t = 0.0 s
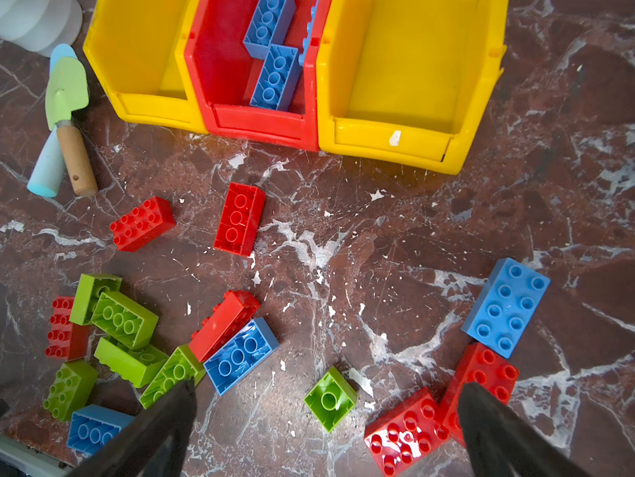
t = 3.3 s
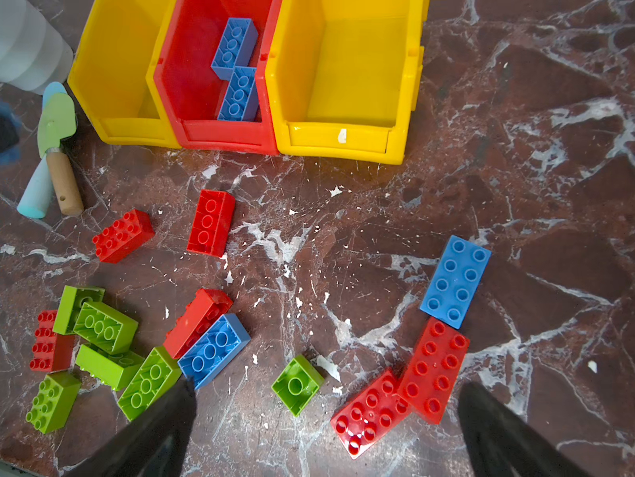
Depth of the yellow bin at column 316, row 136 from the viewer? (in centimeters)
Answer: 24.6 centimeters
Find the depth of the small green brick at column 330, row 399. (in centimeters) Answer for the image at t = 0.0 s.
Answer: 22.5 centimeters
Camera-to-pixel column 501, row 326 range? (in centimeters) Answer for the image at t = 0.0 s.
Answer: 19.9 centimeters
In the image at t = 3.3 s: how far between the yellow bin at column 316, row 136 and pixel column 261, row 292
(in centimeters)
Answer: 15.3 centimeters
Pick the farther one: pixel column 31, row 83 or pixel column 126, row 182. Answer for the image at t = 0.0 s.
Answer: pixel column 31, row 83
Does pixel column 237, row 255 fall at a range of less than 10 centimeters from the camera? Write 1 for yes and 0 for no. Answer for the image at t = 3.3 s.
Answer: 0
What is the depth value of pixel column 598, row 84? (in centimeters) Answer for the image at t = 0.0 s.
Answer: 21.9 centimeters
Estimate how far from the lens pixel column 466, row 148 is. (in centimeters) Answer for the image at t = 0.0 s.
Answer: 19.7 centimeters
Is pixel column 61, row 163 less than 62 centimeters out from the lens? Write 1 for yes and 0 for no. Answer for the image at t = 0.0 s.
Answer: 1
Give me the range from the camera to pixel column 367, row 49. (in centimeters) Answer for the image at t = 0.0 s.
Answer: 27.1 centimeters
